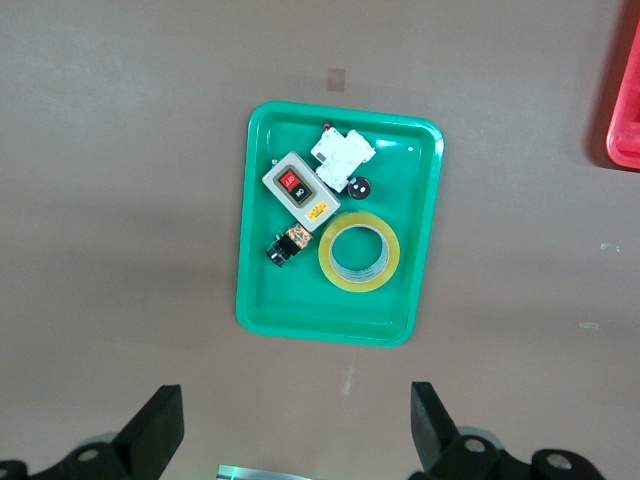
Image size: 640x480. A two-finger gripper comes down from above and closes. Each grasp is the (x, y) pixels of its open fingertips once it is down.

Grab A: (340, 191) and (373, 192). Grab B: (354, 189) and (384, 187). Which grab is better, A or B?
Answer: A

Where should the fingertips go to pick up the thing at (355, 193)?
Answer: [[346, 201], [369, 171]]

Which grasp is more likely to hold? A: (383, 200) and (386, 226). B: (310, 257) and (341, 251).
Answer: B

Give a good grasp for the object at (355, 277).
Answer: [[373, 241], [399, 230]]

